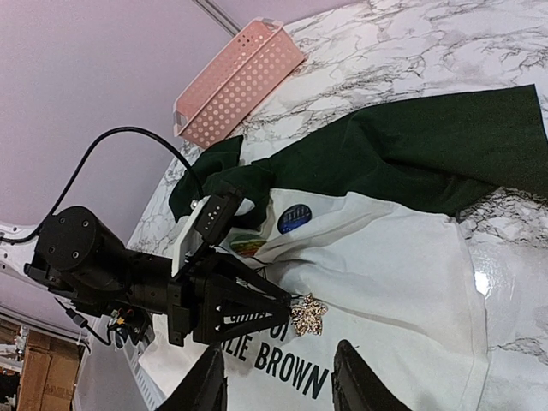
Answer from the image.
Which horizontal direction in the frame should the gripper slide to get away from the round blue badge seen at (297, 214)?
Left

In the photo, does the round blue badge lie right or left of the garment seen at (431, 154)?
Left

Should the gripper move up or down in the image if it needs to get closer to the garment seen at (431, 154)?
Up

